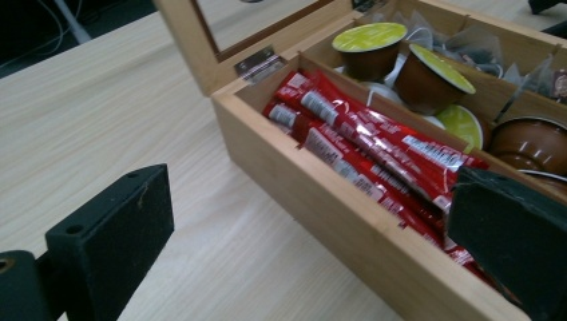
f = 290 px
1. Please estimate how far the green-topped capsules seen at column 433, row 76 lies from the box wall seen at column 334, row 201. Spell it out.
Ten centimetres.
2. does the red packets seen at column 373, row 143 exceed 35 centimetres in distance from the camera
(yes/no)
No.
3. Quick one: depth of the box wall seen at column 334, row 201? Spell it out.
Sixteen centimetres.
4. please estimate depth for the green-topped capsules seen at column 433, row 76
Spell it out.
Eighteen centimetres.
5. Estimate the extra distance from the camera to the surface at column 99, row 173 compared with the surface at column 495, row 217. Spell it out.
Nineteen centimetres.
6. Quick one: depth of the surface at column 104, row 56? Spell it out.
Thirty-eight centimetres.
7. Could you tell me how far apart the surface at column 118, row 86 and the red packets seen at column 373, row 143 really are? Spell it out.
Thirty-one centimetres.
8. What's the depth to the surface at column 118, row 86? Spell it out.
Thirty-four centimetres.
